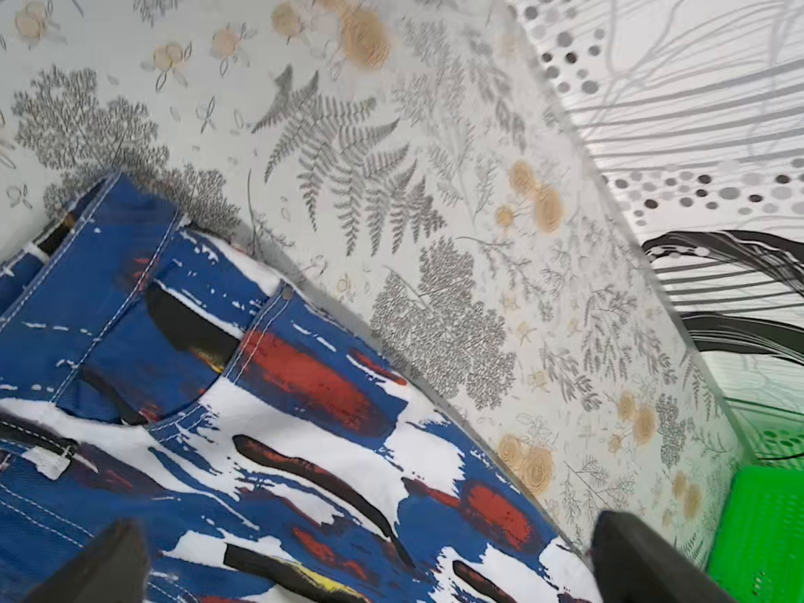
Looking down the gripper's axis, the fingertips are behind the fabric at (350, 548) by 15 cm.
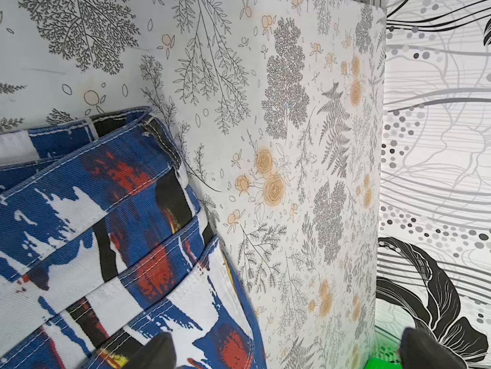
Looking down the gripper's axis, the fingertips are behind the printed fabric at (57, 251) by 7 cm.
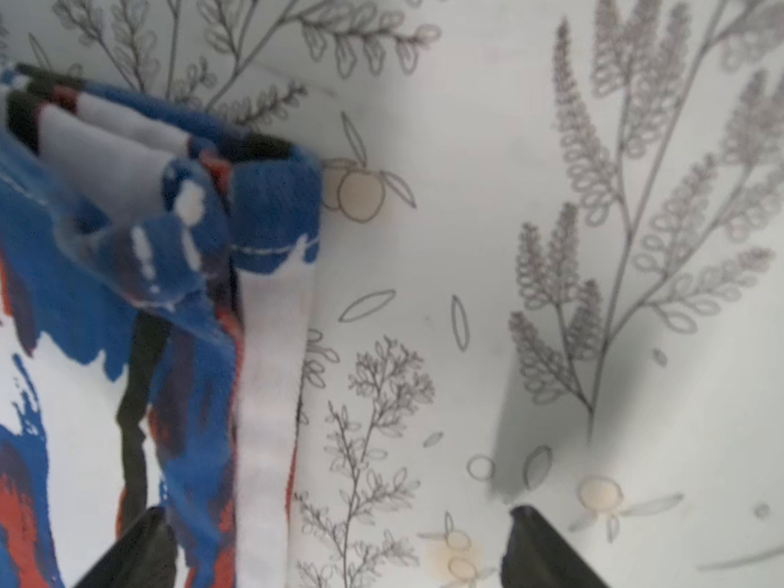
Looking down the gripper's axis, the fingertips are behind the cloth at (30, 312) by 4 cm.
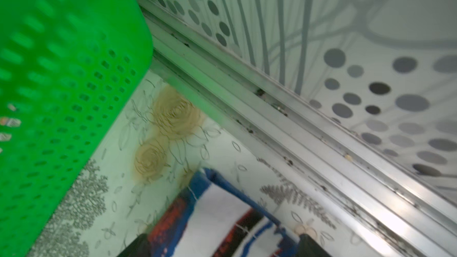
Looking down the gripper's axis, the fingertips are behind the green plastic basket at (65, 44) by 3 cm.
